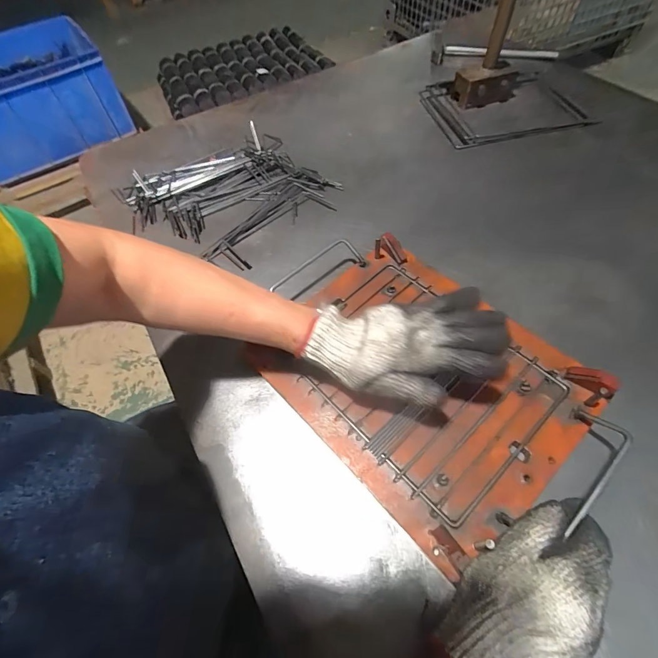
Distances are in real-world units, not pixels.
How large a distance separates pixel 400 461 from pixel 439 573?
0.302 ft

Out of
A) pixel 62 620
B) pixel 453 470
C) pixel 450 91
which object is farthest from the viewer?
pixel 450 91

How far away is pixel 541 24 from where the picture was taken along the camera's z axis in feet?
6.592

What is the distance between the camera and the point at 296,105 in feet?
2.574

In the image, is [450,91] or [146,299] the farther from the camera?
[450,91]

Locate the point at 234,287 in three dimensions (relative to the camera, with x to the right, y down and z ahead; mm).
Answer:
(-86, -38, 332)

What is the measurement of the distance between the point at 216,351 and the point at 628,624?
757mm

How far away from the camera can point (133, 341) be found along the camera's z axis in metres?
1.345

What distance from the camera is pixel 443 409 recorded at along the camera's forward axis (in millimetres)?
366

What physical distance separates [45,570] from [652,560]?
1.418 feet

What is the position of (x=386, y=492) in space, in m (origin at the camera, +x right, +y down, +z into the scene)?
(0.053, 0.150, 0.336)

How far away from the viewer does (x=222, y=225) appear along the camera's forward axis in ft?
1.879

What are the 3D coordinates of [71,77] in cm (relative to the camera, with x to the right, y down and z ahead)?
(-116.5, -113.7, 165.2)

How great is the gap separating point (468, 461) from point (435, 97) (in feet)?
2.383

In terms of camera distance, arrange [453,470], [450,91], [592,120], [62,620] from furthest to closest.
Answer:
[450,91] > [592,120] > [453,470] > [62,620]

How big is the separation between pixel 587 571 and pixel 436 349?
18.4 centimetres

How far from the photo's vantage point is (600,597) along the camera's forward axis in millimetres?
248

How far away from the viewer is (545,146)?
63.4cm

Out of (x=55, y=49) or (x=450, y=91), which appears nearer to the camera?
(x=450, y=91)

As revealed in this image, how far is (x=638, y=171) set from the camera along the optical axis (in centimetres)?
58.6

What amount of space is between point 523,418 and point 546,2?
2580 millimetres

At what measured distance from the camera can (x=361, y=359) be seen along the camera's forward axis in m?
0.332

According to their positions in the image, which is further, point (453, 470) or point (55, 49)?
point (55, 49)
